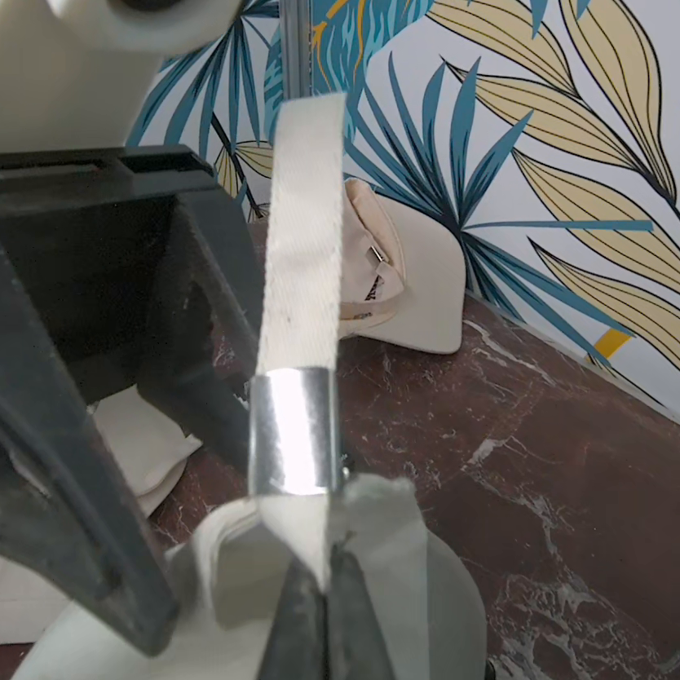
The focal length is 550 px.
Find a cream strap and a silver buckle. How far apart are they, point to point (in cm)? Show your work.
Cream strap: at (309, 228), depth ≈ 10.5 cm
Silver buckle: at (293, 432), depth ≈ 9.3 cm
Gap across the image ≈ 3.3 cm
Depth gap = 10.5 - 9.3 = 1.2 cm
Straight-line distance = √(gap across the image² + depth gap²) = √(3.3² + 1.2²) = 3.5 cm
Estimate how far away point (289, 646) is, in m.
0.07
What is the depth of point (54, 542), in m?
0.11
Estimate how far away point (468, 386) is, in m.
0.54
